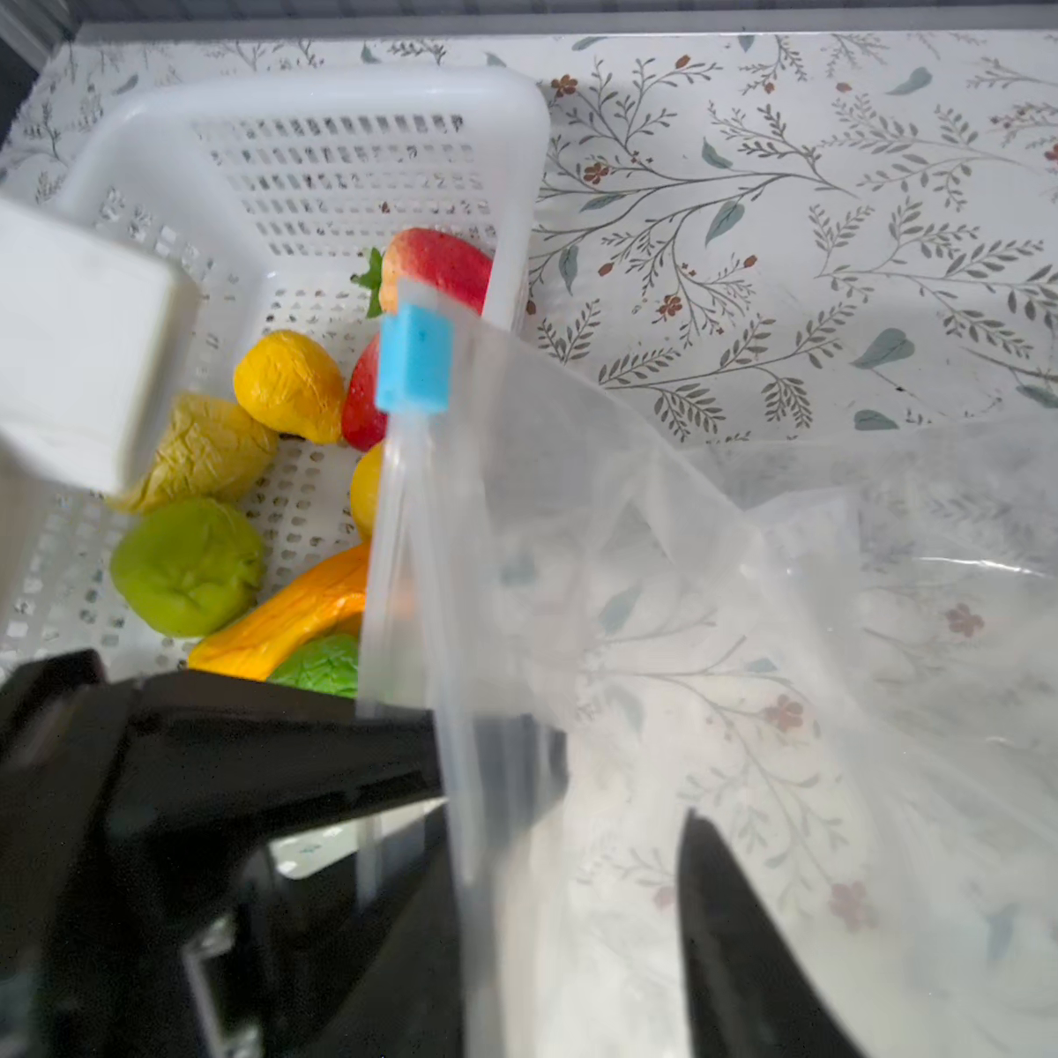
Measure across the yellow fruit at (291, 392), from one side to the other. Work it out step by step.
Real size ≈ 5.0 cm
Edges: (279, 431), (309, 339)
Apparent size = √((309 − 279)² + (431 − 339)²) = 97 px
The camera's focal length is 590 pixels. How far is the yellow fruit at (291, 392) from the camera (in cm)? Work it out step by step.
Distance = focal length × real size ÷ apparent size = 590 × 5.0 ÷ 97 = 30.4 cm
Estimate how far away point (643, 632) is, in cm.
29.8
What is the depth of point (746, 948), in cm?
6.7
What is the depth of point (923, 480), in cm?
29.1
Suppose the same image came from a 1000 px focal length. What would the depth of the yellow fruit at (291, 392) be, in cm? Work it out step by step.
Distance = focal length × real size ÷ apparent size = 1000 × 5.0 ÷ 97 = 51.5 cm
